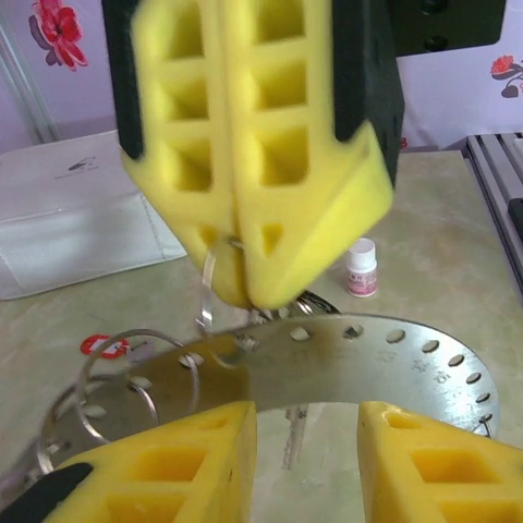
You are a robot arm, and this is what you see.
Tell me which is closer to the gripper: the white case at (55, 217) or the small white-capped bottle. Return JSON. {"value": "small white-capped bottle"}
